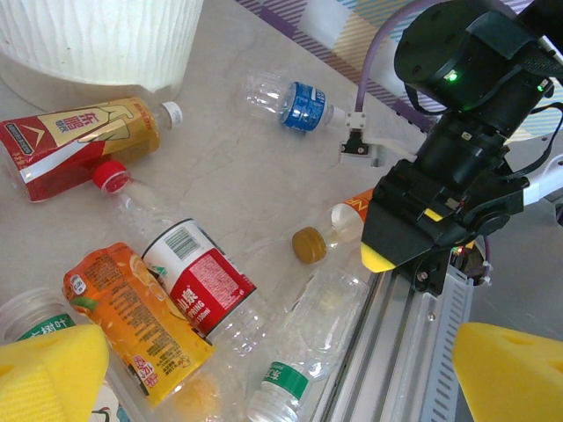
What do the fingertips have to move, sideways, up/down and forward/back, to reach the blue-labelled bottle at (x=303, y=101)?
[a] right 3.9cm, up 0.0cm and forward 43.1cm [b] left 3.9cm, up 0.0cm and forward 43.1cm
[a] right 3.9cm, up 0.0cm and forward 43.1cm
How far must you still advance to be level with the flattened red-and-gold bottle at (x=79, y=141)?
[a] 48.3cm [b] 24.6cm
[b] 24.6cm
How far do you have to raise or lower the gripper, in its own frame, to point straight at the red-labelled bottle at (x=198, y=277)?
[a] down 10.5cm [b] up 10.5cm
[a] down 10.5cm
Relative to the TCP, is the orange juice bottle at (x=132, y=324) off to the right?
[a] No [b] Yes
[a] No
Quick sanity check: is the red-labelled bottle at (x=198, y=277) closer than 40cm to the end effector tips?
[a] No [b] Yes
[b] Yes
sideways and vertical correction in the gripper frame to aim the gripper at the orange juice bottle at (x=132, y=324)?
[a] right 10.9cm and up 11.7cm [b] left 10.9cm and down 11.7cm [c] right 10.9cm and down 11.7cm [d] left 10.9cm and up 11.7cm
[b] left 10.9cm and down 11.7cm
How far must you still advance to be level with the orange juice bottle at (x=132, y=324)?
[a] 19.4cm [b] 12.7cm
[b] 12.7cm
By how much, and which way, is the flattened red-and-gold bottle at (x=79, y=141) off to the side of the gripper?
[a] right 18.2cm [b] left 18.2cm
[b] left 18.2cm
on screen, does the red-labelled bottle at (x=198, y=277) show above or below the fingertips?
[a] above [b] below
[a] above
